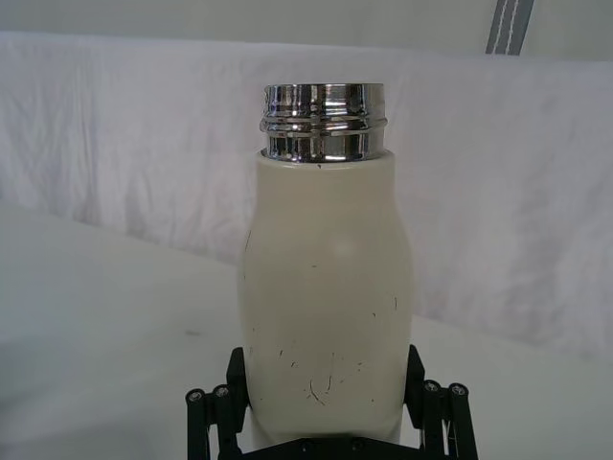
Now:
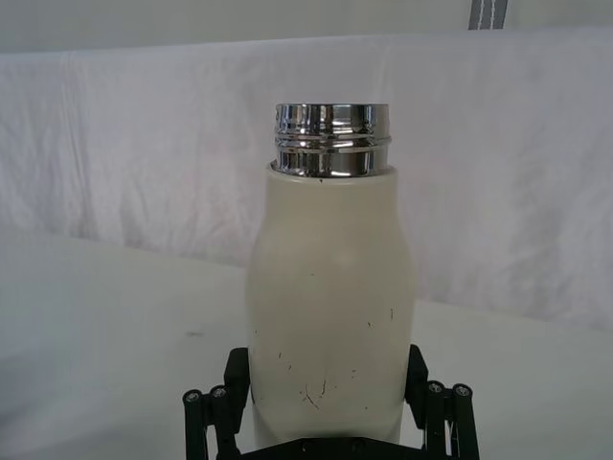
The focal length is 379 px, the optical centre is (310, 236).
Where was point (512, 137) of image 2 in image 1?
[522, 163]
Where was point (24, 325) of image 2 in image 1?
[24, 310]
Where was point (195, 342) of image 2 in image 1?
[193, 342]
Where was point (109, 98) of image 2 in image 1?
[123, 86]
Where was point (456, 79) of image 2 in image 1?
[471, 100]
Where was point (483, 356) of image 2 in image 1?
[474, 379]
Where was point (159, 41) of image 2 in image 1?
[176, 31]
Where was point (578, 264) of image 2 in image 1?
[575, 293]
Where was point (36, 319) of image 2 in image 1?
[36, 305]
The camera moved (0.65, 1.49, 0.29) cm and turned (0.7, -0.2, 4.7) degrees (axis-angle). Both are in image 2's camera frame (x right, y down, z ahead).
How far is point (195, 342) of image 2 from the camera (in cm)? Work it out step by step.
Match in image 1: (193, 342)
Lens distortion: small
With the camera's turn undone = (193, 342) rotated by (-0.7, 0.2, -4.7) degrees = (203, 356)
Shift in y = 356 - 342 = 14 px
Pixels from centre = 356 - 236 = 120 px
Depth = (focal length * move down - pixels from centre * move ahead) / shift = (379 * 1.49 - 120 * 0.29) / 14 = (564.71 - 34.8) / 14 = 529.91 / 14 = 37.9 cm
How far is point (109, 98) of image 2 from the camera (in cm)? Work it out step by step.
Match in image 1: (123, 86)
Lens distortion: small
With the camera's turn undone = (123, 86) rotated by (-0.7, 0.2, -4.7) degrees = (114, 107)
Shift in y = 107 - 98 = 9 px, too small to triangulate
Depth by eye: about 62.0 cm
